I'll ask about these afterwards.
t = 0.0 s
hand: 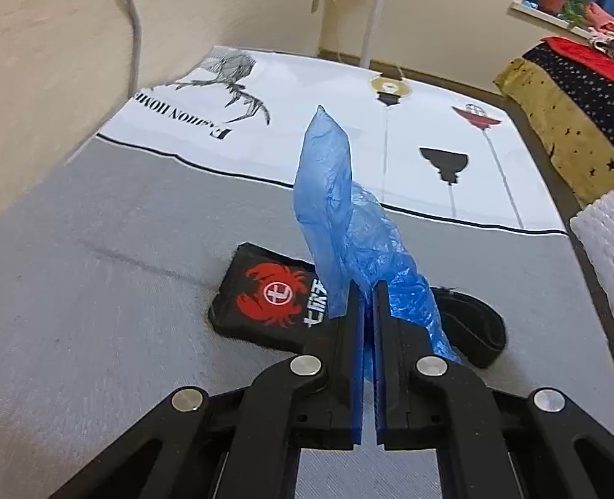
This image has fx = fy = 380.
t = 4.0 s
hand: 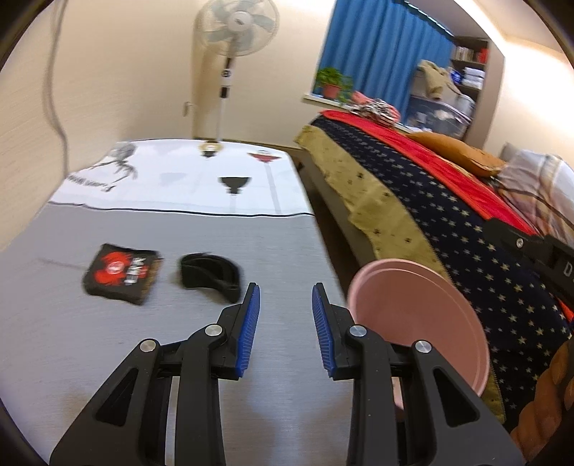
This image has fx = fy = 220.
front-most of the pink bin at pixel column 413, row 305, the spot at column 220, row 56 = The pink bin at pixel column 413, row 305.
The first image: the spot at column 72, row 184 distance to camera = 28 centimetres.
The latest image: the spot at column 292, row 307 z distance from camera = 21 centimetres.
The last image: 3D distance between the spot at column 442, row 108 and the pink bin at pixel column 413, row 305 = 228 centimetres.
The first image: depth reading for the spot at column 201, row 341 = 21 centimetres.
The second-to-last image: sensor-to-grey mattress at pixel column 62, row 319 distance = 20 centimetres.
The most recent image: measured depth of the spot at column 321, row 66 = 167 centimetres.
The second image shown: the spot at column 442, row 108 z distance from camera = 154 centimetres.
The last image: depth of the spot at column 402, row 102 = 197 centimetres.
